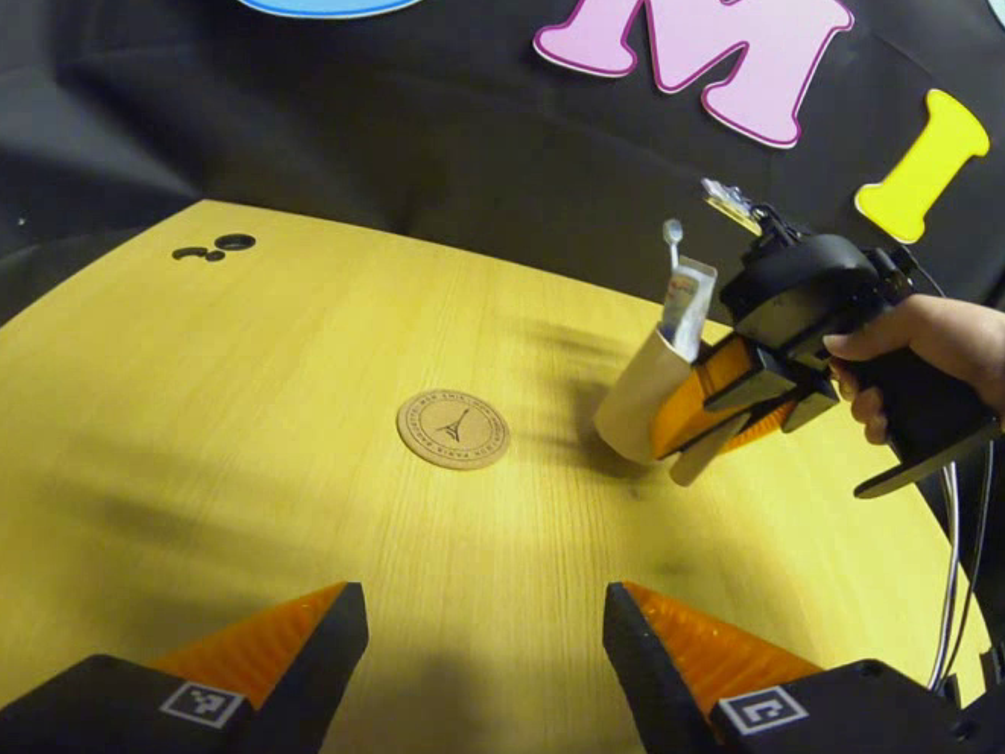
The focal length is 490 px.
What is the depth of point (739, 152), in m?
0.50
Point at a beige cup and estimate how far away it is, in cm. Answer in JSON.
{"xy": [636, 396], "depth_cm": 34.4}
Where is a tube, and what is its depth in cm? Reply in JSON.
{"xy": [689, 304], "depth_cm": 31.7}
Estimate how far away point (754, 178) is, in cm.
52.1
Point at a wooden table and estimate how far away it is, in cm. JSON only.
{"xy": [160, 459], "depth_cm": 27.0}
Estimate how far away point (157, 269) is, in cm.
44.2
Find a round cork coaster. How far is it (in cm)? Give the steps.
Position in the image: (453, 429)
Edge pixels: (397, 430), (508, 430)
Span in the image = 508 - 397 = 111 px
Physical span ~ 8.9 cm
Depth = focal length * physical span / span in the image = 490 * 8.9 / 111 = 39.3 cm
